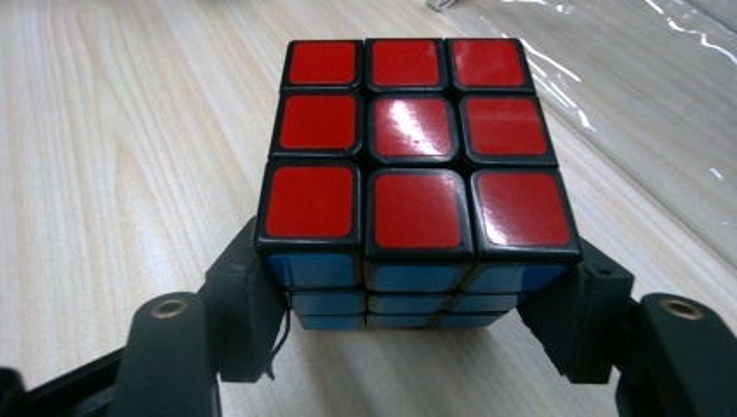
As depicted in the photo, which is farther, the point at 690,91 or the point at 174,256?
the point at 690,91

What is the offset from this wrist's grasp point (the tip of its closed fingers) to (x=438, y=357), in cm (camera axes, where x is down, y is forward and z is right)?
(3.7, -0.1, 1.2)

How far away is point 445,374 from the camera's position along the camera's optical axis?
4.29 inches

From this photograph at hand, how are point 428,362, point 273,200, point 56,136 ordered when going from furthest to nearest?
point 56,136 > point 428,362 > point 273,200

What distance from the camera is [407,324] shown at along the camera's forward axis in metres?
0.11

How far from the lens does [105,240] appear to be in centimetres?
13.1

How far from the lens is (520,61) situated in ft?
0.28

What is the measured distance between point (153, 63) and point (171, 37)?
0.02m

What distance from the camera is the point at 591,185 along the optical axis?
14.0 centimetres

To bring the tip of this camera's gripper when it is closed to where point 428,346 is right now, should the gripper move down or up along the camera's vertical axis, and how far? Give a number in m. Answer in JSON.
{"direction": "down", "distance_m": 0.035}

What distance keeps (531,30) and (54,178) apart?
219 millimetres

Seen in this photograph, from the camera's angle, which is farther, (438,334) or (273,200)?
(438,334)

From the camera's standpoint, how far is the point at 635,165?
5.68 inches

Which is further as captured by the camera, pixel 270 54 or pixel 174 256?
pixel 270 54

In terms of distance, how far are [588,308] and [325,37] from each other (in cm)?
16.7

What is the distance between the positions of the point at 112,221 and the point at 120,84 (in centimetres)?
7.3

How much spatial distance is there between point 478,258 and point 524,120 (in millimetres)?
33

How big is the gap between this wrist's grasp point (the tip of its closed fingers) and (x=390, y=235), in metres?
0.05

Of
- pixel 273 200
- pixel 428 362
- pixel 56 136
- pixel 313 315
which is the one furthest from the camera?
pixel 56 136

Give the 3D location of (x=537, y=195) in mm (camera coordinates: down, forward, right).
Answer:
(-2, 69, 31)

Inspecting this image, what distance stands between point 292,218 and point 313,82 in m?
0.04

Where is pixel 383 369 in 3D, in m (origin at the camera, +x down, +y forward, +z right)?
(0.047, 0.110, 0.004)

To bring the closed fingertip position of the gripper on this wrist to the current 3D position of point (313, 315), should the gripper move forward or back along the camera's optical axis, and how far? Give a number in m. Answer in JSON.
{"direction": "back", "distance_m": 0.024}

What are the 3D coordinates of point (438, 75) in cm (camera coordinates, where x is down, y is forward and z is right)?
(-2.9, 8.4, 1.6)

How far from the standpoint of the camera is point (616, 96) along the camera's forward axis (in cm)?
16.3

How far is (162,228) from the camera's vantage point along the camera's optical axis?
13.3 cm

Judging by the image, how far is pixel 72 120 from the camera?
0.522 feet
